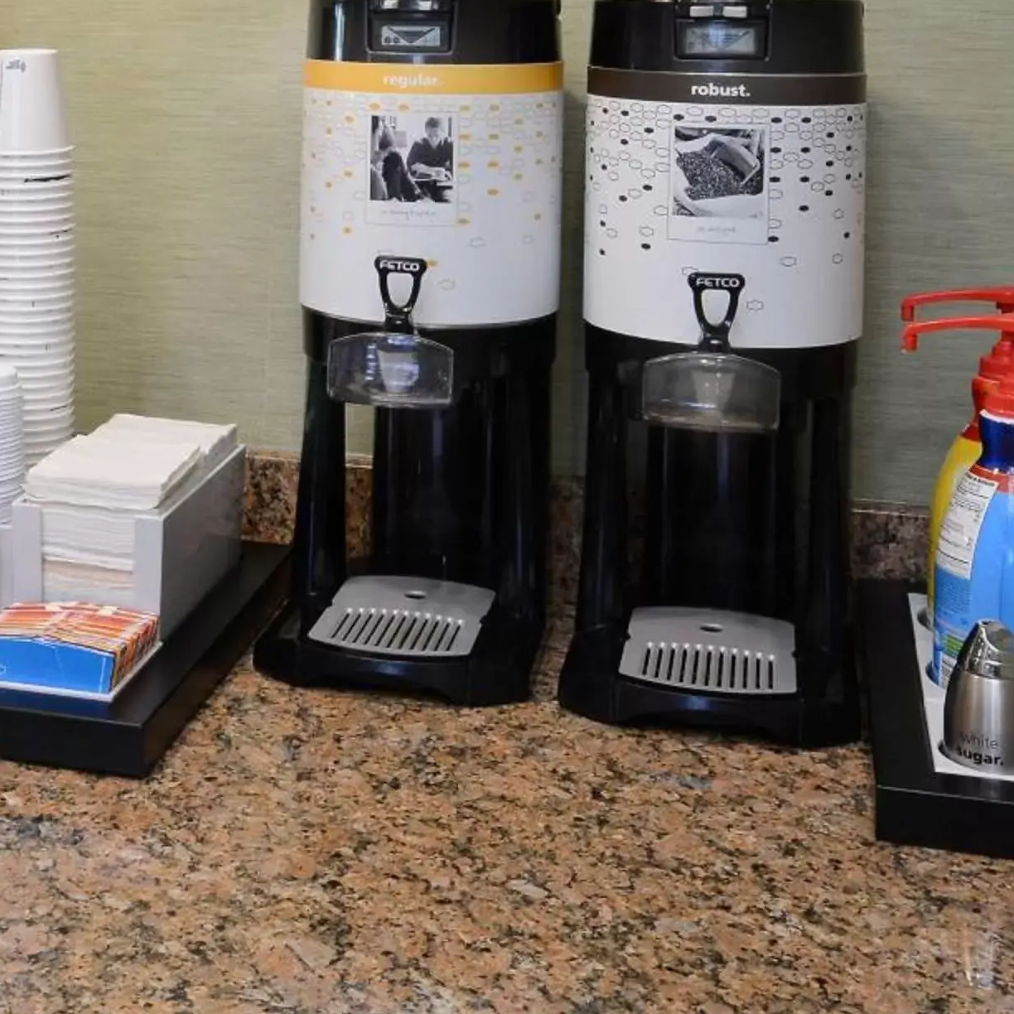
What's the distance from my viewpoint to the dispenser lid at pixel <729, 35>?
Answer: 195 cm
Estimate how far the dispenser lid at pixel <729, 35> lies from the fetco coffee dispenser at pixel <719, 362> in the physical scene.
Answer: 26 cm
